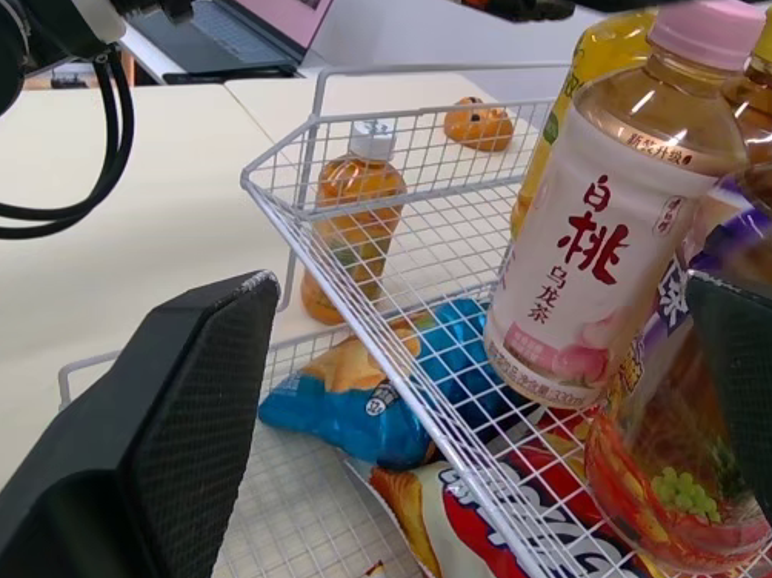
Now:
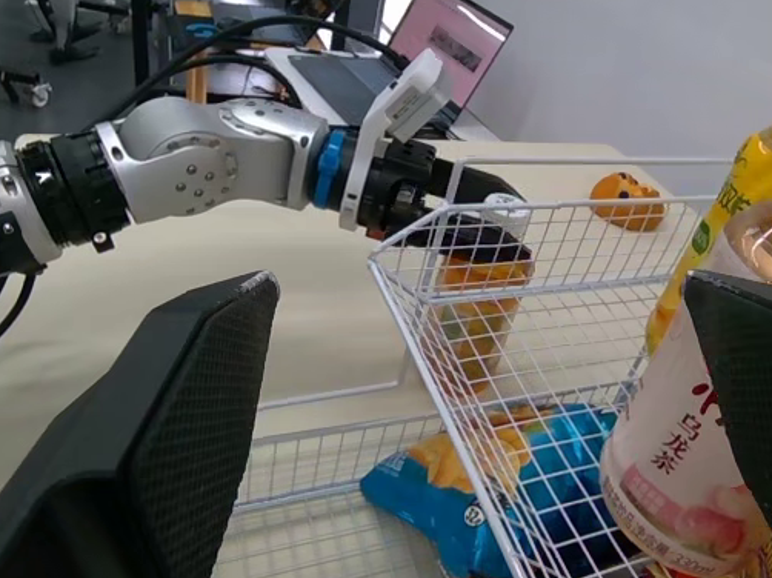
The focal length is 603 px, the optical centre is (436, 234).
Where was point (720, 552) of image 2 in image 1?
[589, 381]
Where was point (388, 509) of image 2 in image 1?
[289, 427]
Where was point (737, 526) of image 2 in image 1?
[602, 355]
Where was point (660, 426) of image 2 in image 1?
[533, 284]
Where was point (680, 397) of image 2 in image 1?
[548, 255]
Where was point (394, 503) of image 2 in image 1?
[295, 419]
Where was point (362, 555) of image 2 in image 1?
[268, 471]
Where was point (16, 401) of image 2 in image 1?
out of view
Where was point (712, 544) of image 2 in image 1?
[583, 376]
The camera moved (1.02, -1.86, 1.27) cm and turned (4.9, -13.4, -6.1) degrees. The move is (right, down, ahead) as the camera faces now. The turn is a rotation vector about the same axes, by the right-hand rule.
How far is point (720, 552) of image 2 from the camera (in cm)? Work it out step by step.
Match in image 1: (589, 381)
Lens distortion: small
Without the rotation = (589, 381) rotated by (-4.9, 13.4, 6.1) degrees = (736, 479)
Shift in y = 479 - 552 = -73 px
Pixels from centre = 479 - 234 = 245 px
Depth = (focal length * move down - pixels from centre * move ahead) / shift = (603 * (-1.86) - 245 * 1.27) / (-73) = (-1121.58 - 311.15) / (-73) = -1432.73 / (-73) = 19.6 cm
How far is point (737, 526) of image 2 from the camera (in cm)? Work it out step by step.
Match in image 1: (602, 355)
Lens distortion: small
Without the rotation = (602, 355) rotated by (-4.9, 13.4, 6.1) degrees = (754, 452)
Shift in y = 452 - 526 = -74 px
Pixels from centre = 452 - 234 = 218 px
Depth = (focal length * move down - pixels from centre * move ahead) / shift = (603 * (-1.86) - 218 * 1.27) / (-74) = (-1121.58 - 276.86) / (-74) = -1398.44 / (-74) = 18.9 cm
